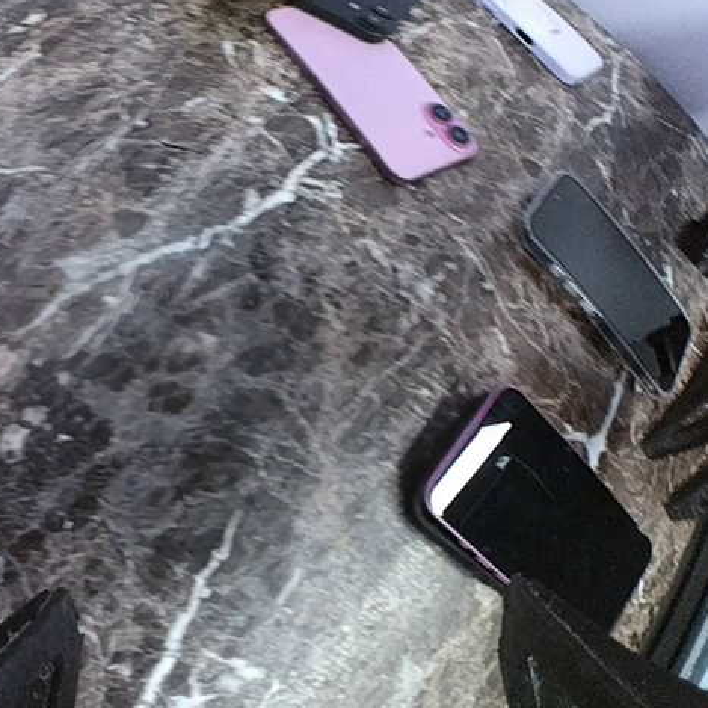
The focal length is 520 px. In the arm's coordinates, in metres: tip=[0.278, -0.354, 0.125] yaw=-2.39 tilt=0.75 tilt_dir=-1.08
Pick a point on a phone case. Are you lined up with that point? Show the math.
Phone case: pixel (363, 9)
Going straight down, the gripper lands at: (226, 563)
Gap right in the image ≈ 0.078 m
Gap up in the image ≈ 0.318 m
Image right, in the arm's axes = (cos(yaw), sin(yaw)) = (cos(-2.39), sin(-2.39)) = (-0.731, -0.683)
Image up, in the arm's axes = (-sin(yaw), cos(yaw)) = (0.683, -0.731)
Move = gap right * image right + gap up * image up = 0.078 * (-0.731, -0.683) + 0.318 * (0.683, -0.731) = (0.160, -0.286) m
New position = tip + move = (0.278, -0.354) + (0.160, -0.286) = (0.438, -0.640) m
Length of the move = sqrt(0.160^2 + (-0.286)^2) = 0.328 m
Lined up (within 0.02 m)? 0.328 >= 0.02, so no
